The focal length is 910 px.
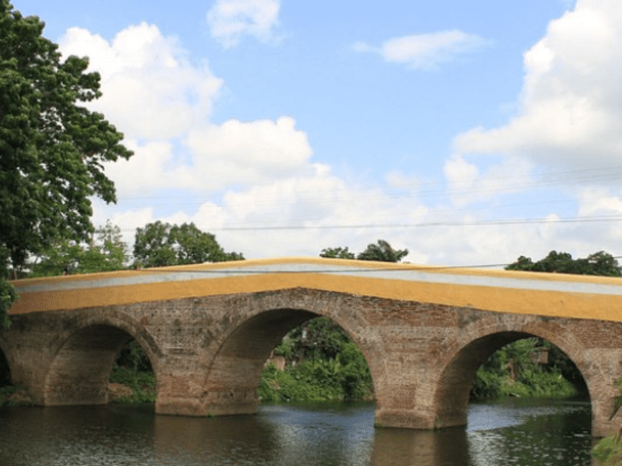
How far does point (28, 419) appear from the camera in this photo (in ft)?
60.8

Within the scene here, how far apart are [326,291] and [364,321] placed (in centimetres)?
102

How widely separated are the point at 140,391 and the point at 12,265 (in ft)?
21.8

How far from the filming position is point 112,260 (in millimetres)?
30697

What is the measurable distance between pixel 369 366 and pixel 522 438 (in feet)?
10.4

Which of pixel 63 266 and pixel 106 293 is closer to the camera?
pixel 106 293

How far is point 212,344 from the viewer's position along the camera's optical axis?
19.6 meters

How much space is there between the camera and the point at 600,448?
13571 millimetres

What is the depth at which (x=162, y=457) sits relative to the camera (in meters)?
13.2

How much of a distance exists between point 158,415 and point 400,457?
799 centimetres

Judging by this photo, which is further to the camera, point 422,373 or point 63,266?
point 63,266

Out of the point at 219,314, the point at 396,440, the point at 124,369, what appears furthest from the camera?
the point at 124,369

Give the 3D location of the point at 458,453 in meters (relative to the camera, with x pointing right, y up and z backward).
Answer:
(2.31, -3.46, -14.11)

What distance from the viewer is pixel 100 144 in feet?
68.5

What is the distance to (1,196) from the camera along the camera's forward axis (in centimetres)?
1734

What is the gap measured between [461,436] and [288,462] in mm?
4888

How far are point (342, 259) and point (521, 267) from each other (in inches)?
788

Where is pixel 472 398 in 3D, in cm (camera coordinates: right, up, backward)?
(555, -568, -3100)

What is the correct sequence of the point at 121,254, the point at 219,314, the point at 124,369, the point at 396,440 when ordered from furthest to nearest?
the point at 121,254, the point at 124,369, the point at 219,314, the point at 396,440

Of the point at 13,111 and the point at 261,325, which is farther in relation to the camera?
the point at 261,325

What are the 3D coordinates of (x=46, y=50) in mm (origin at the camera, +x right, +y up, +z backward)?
(-5595, 3873, -19360)

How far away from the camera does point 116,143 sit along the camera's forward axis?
71.6 ft

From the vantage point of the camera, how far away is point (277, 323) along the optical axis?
20.3m
